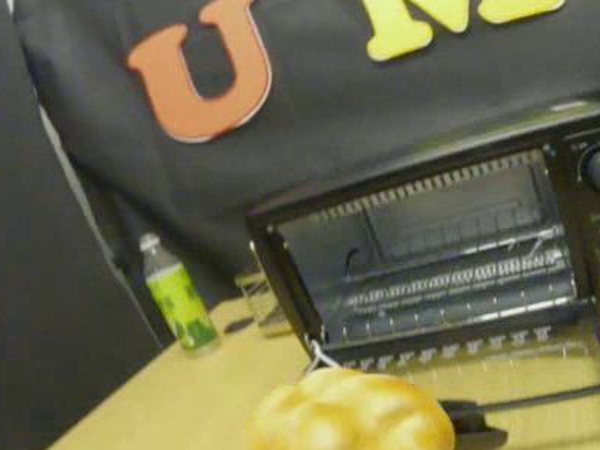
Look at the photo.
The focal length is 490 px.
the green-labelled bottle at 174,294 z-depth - 0.66 meters
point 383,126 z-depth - 0.79 meters
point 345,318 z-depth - 0.48 meters
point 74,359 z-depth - 0.87 meters
